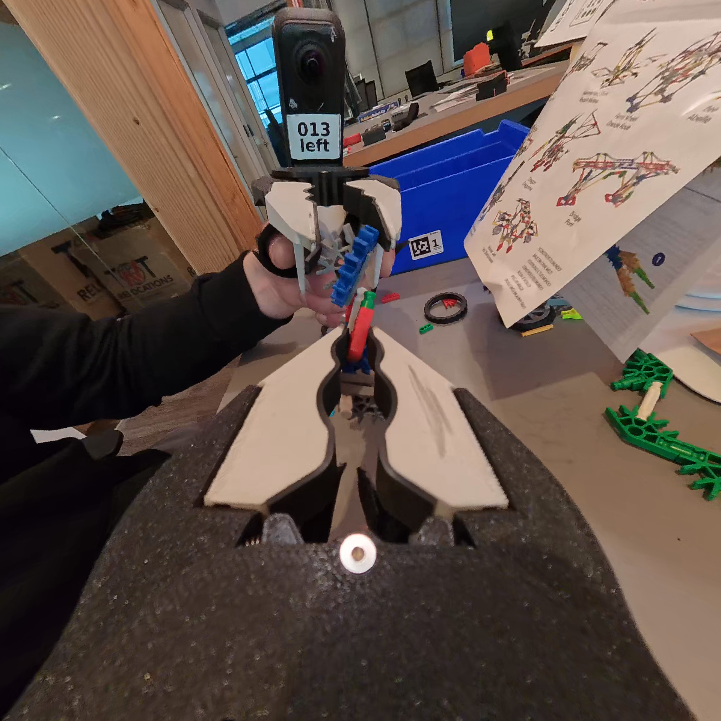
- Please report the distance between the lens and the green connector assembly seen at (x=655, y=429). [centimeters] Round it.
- 17 centimeters.
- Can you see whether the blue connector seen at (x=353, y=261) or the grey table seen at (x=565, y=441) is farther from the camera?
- I think the grey table.
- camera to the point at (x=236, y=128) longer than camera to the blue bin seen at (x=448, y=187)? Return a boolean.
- True
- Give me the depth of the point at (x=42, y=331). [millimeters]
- About 314 millimeters from the camera.
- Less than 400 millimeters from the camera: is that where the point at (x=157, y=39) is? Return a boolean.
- False
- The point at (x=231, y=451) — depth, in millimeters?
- Maybe 74 millimeters.
